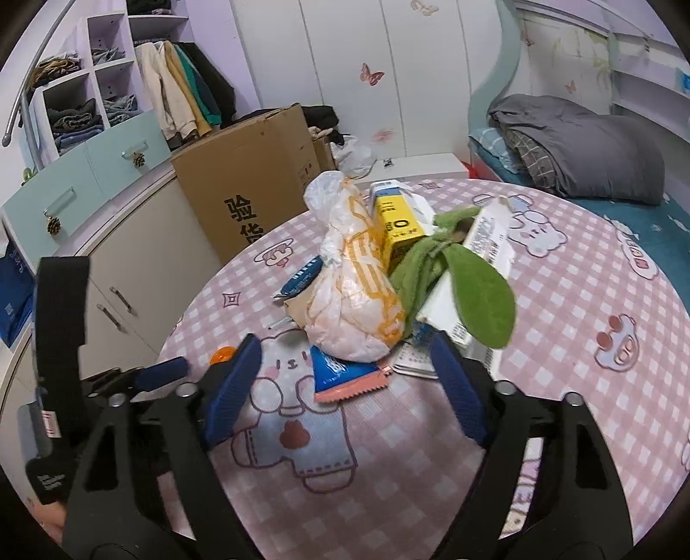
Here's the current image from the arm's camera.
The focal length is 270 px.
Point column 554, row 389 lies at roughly 11.8 centimeters from the camera.
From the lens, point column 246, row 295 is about 25.8 centimeters away.
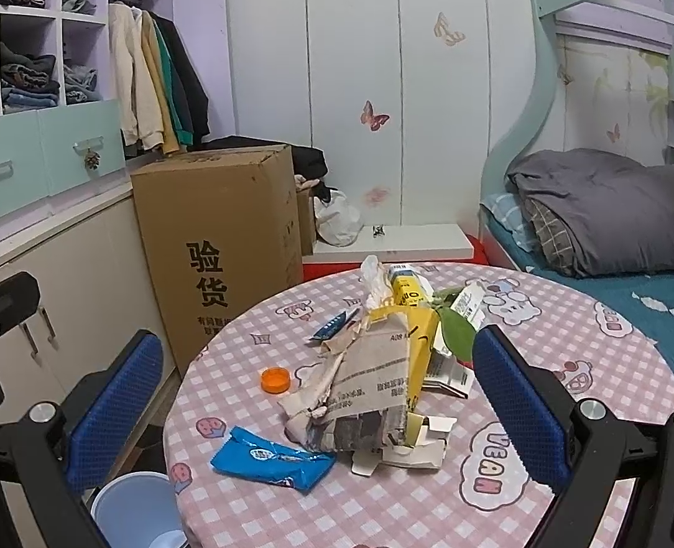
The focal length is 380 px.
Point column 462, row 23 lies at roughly 130.2 centimeters from the camera.
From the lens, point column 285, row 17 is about 134.4 centimeters away.
